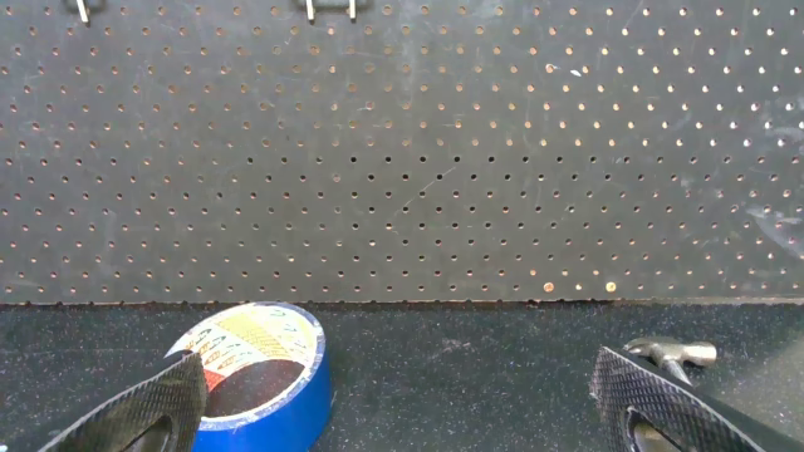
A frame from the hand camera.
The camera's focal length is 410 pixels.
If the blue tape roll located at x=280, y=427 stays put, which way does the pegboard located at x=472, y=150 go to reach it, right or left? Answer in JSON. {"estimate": "left"}
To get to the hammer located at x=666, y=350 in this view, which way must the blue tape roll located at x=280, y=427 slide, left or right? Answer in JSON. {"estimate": "right"}
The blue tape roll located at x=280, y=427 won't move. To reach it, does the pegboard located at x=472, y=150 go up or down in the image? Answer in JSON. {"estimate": "down"}
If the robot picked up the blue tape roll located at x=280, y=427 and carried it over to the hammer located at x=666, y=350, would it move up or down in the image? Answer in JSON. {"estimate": "up"}
